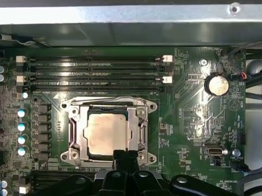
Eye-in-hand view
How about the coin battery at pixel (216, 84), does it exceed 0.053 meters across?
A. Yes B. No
B

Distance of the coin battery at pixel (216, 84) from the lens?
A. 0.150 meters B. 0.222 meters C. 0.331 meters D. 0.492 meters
B

